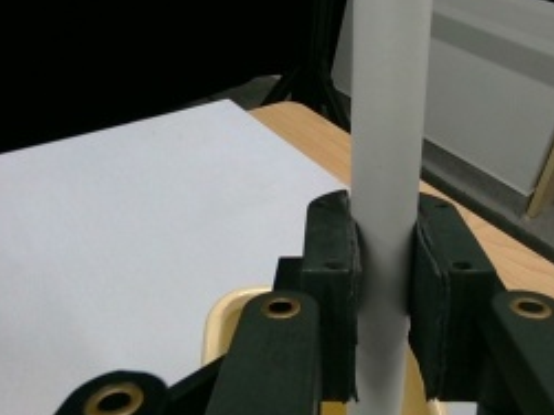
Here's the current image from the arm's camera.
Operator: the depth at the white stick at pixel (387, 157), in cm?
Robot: 8.4
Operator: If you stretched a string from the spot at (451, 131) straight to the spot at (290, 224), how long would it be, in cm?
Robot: 127.4
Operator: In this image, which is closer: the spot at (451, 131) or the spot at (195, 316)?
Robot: spot at (195, 316)
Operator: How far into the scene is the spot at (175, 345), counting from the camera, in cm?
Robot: 30.8
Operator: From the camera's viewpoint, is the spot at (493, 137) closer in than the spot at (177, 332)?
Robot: no
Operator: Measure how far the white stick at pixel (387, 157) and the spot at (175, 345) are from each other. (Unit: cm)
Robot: 25.7
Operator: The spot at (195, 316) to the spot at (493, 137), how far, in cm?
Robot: 131.7
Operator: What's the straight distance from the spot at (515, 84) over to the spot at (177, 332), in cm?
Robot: 128.1
